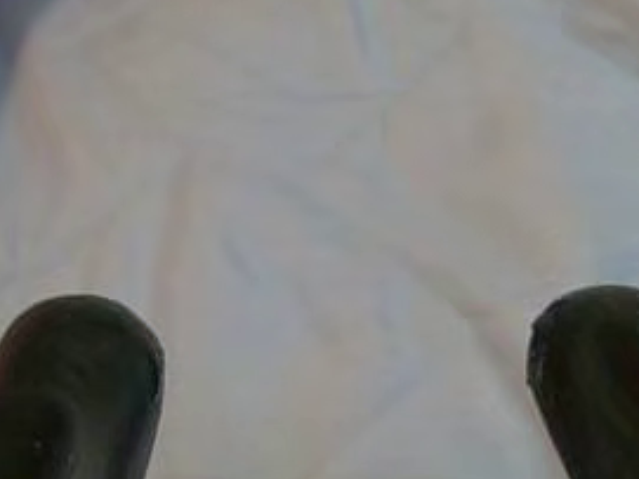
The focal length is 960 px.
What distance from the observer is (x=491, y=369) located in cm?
27.3

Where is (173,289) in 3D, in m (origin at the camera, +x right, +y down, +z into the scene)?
(-0.046, 0.016, 0.304)

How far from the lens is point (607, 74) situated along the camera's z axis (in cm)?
33.8

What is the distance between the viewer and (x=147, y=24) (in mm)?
393

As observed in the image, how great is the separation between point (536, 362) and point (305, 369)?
17.6cm

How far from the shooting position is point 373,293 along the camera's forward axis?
29.3cm

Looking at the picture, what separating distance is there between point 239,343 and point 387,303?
0.150 feet

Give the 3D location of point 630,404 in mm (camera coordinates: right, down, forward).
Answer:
(27, 14, 85)

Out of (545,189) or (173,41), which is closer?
(545,189)

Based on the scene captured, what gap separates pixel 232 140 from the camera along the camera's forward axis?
0.342m

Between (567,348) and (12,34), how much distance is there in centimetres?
35.4

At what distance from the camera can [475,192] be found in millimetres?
312

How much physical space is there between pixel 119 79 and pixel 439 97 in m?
0.124

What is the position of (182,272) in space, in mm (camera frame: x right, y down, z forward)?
(-44, 11, 308)

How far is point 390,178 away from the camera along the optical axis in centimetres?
32.0

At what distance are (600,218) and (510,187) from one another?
0.029m

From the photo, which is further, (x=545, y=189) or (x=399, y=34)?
(x=399, y=34)

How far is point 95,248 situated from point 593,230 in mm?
158

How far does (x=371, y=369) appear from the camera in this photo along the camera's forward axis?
0.278 meters

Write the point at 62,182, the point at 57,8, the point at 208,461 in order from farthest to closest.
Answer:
1. the point at 57,8
2. the point at 62,182
3. the point at 208,461

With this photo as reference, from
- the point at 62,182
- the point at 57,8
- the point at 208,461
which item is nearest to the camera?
the point at 208,461

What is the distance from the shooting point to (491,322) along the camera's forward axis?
0.281 metres

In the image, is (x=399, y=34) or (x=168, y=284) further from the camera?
(x=399, y=34)
